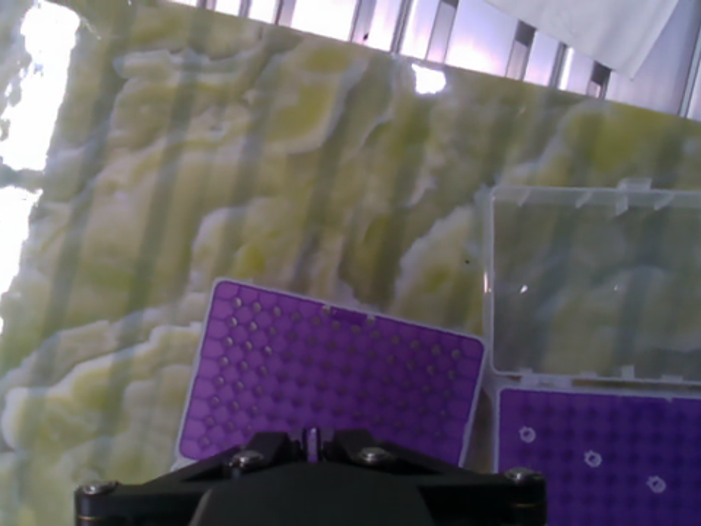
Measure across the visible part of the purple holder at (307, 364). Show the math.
True span: about 12.2 cm
Edges: (196, 366), (469, 427)
Span in the image = sqrt((469 - 196)^2 + (427 - 366)^2) = 280 px
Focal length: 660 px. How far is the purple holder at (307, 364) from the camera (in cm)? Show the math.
Distance = focal length * true span / span in the image = 660 * 12.2 / 280 = 28.8 cm
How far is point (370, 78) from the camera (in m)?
0.331
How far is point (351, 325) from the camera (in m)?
0.288
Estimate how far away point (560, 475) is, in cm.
27.6
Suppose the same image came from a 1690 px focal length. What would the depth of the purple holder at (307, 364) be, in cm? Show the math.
Distance = focal length * true span / span in the image = 1690 * 12.2 / 280 = 73.6 cm
